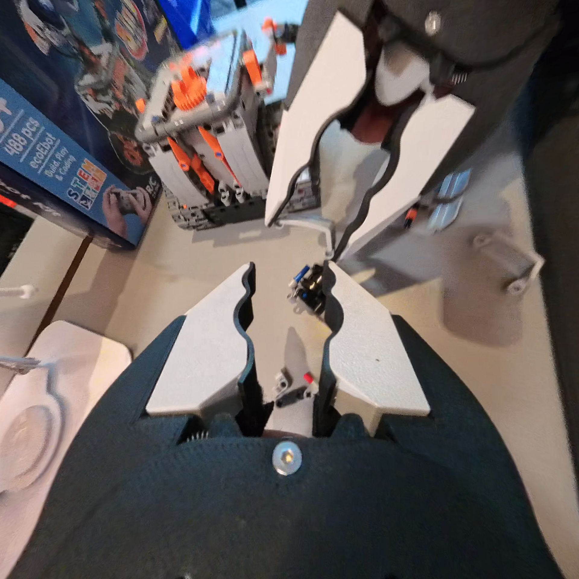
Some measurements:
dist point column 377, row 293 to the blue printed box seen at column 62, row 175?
About 31.4 centimetres.
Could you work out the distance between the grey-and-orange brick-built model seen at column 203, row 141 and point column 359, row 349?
About 20.1 centimetres.
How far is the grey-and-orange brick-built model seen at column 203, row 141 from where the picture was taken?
About 19.3 centimetres.
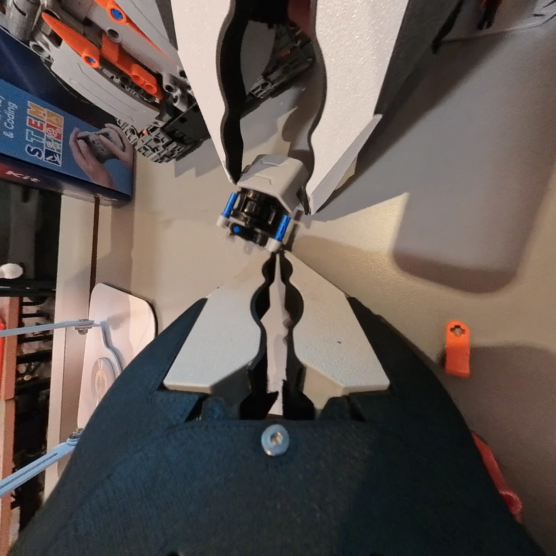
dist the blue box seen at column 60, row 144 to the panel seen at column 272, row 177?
About 23.4 centimetres.
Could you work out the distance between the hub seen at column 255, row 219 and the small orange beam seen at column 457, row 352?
About 11.8 centimetres.
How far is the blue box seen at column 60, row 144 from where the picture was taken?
About 22.1 centimetres.
